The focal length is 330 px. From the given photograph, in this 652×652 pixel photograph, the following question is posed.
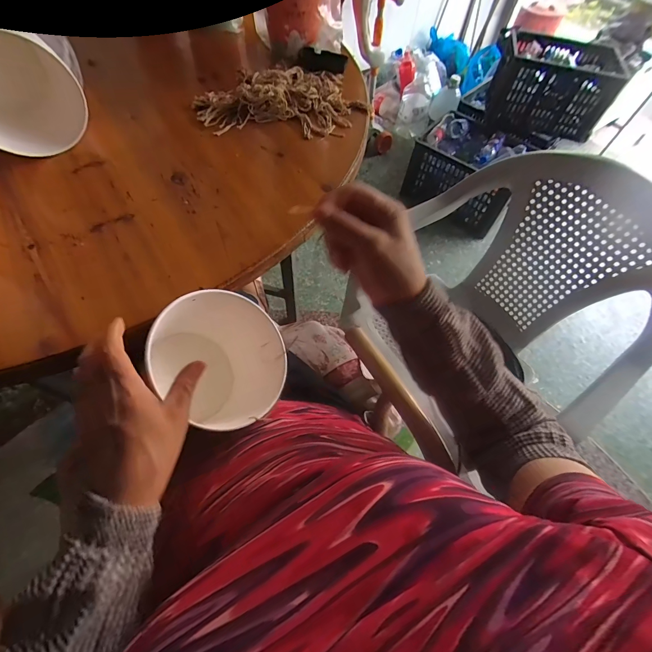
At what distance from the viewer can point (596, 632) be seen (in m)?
0.145

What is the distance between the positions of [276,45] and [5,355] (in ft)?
2.618

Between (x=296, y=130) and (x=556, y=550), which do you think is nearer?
(x=556, y=550)

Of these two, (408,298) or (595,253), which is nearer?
(408,298)

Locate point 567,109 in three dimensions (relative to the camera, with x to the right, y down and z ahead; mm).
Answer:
(948, -847, 1277)

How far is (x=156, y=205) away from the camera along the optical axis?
503mm

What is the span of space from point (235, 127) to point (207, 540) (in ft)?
2.136

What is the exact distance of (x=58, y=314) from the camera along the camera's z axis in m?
0.407

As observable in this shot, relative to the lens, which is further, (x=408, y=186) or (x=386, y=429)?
(x=408, y=186)

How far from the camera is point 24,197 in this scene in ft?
1.640

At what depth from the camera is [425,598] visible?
157 mm

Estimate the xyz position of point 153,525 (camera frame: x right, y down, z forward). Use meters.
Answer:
(-0.130, 0.150, 0.244)

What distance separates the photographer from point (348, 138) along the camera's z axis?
0.613 m

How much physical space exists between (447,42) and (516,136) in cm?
101.0

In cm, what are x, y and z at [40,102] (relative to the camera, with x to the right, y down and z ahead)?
(-49.1, -38.6, 56.1)

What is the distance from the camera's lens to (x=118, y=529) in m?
0.226

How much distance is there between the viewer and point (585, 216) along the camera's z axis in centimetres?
66.1

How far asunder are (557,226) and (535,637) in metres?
0.757

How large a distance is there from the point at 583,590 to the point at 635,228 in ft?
2.202

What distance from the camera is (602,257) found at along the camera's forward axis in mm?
661

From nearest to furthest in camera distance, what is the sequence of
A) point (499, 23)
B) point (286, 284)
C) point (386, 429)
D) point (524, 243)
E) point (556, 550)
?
point (556, 550) < point (386, 429) < point (524, 243) < point (286, 284) < point (499, 23)

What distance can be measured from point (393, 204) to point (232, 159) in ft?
1.355

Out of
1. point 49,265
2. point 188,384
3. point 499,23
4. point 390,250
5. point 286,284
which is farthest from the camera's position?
point 499,23
